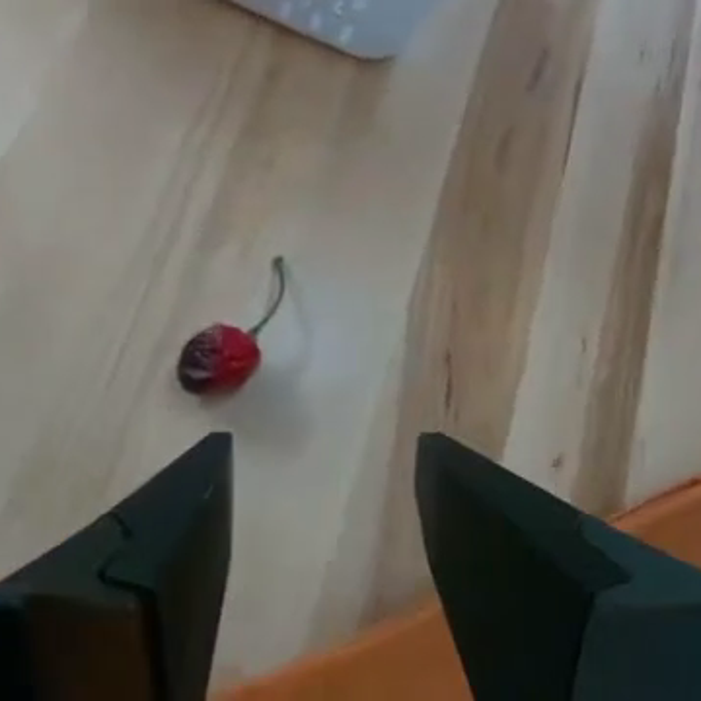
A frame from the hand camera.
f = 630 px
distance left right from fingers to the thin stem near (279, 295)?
From here, 10 mm left.
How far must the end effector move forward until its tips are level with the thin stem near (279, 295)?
90 mm or so.
